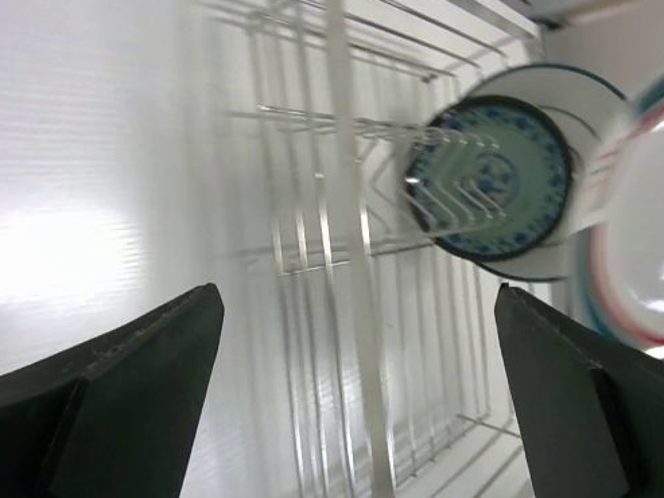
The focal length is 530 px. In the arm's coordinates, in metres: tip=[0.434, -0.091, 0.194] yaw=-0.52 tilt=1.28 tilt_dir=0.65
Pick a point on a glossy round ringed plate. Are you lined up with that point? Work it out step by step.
Glossy round ringed plate: at (582, 102)
Spot straight below the gripper: (74, 318)
Offset right in the picture: about 0.343 m
Offset up in the picture: about 0.195 m
Picture right, in the arm's axes = (cos(yaw), sin(yaw)) = (cos(-0.52), sin(-0.52)) = (0.868, -0.497)
Picture up, in the arm's axes = (-sin(yaw), cos(yaw)) = (0.497, 0.868)
Move = offset right * picture right + offset up * picture up = 0.343 * (0.868, -0.497) + 0.195 * (0.497, 0.868) = (0.395, -0.001) m
New position = tip + move = (0.434, -0.091) + (0.395, -0.001) = (0.829, -0.092) m
Length of the move = sqrt(0.395^2 + (-0.001)^2) = 0.395 m
Lined up (within 0.02 m)? 0.395 >= 0.02, so no
